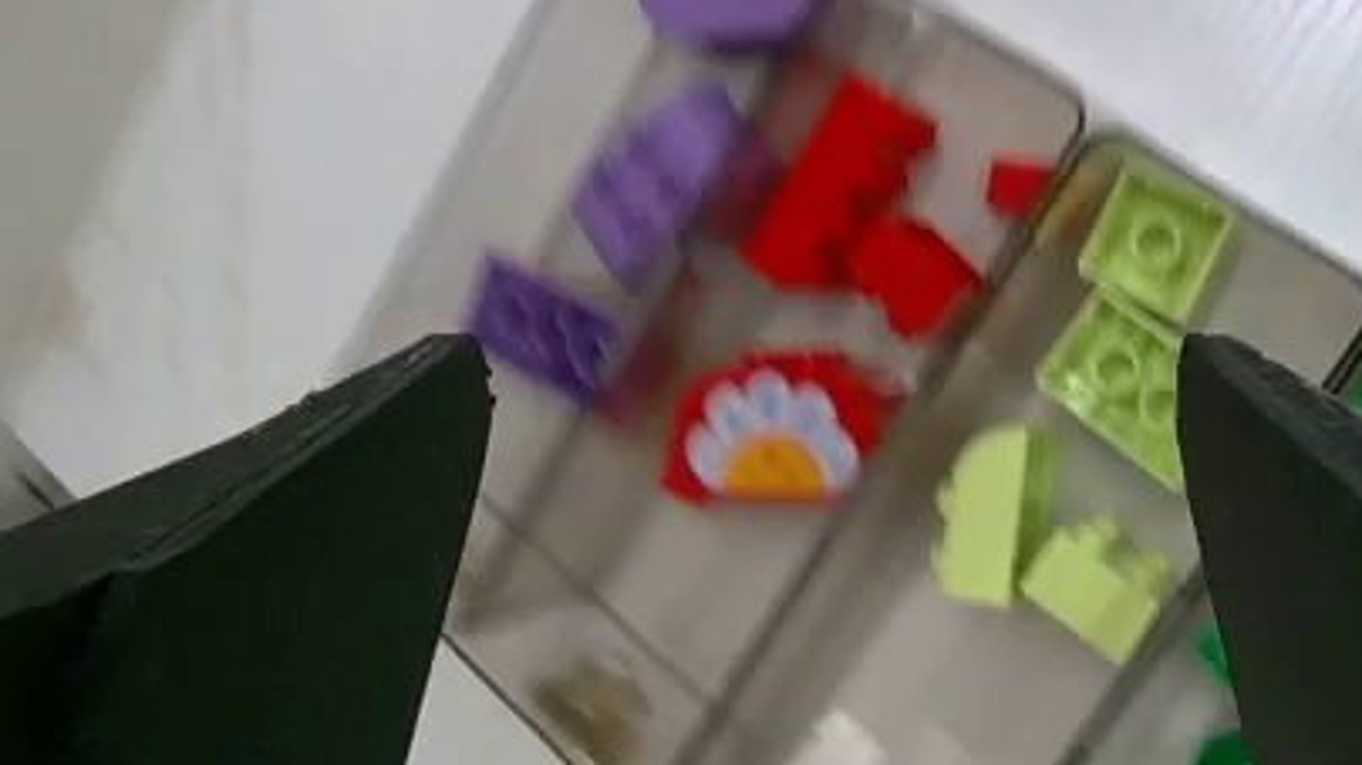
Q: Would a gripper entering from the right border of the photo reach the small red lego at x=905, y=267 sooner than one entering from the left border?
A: yes
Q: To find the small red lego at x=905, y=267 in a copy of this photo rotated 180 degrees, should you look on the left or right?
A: left
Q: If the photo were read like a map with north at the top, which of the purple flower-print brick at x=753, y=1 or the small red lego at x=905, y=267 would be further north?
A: the purple flower-print brick
